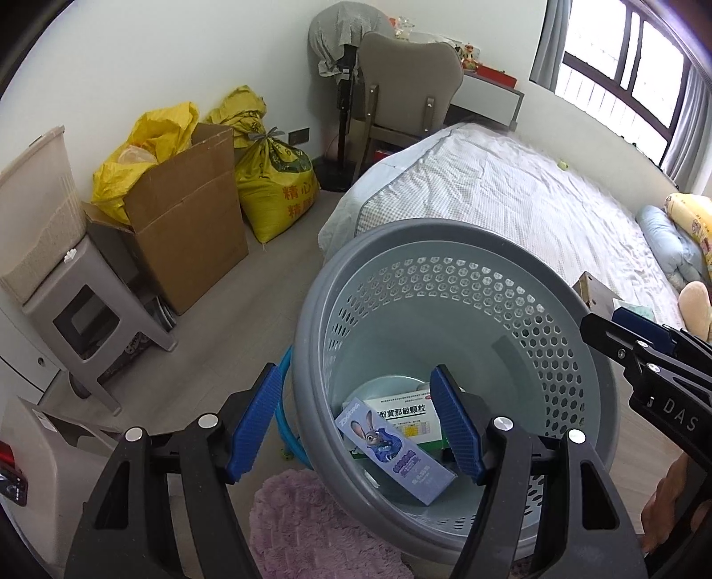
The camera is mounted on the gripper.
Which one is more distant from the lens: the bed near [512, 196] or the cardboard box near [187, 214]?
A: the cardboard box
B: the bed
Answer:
A
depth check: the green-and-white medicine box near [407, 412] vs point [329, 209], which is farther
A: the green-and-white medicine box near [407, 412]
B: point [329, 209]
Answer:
B
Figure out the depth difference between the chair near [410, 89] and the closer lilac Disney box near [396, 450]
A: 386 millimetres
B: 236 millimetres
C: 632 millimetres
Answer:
C
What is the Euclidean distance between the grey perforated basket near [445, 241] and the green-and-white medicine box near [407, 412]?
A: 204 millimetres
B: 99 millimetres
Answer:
A
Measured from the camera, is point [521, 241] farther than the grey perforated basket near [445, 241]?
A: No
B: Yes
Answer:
B
